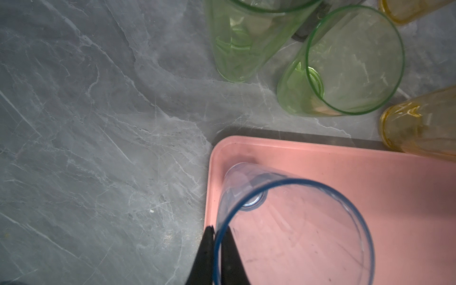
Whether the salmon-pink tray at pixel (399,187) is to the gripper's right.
yes
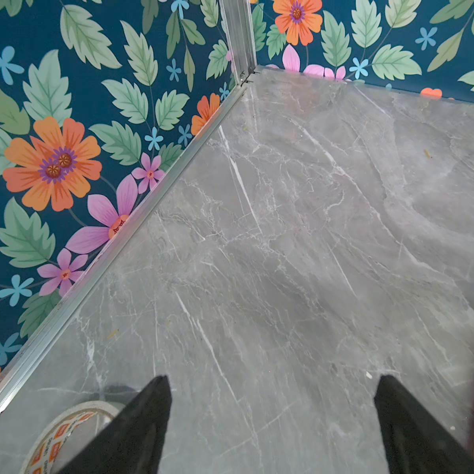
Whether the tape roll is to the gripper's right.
no
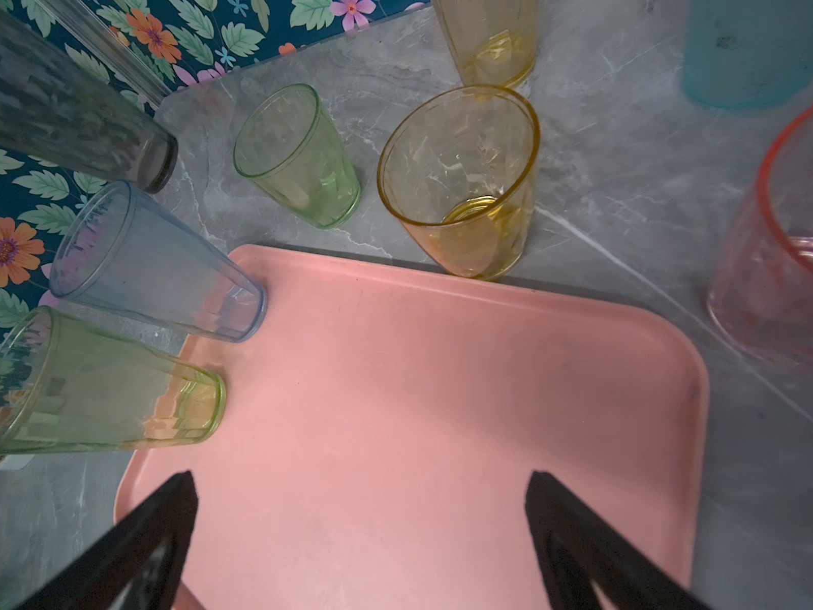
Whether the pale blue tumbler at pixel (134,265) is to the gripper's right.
no
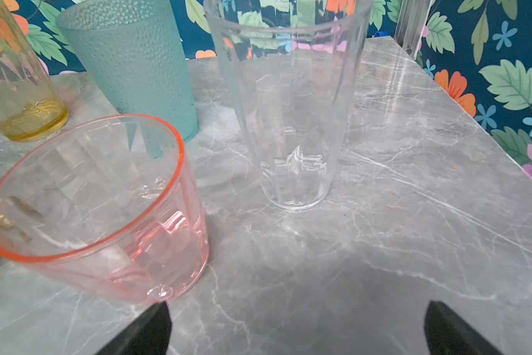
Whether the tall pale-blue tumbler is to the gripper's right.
no
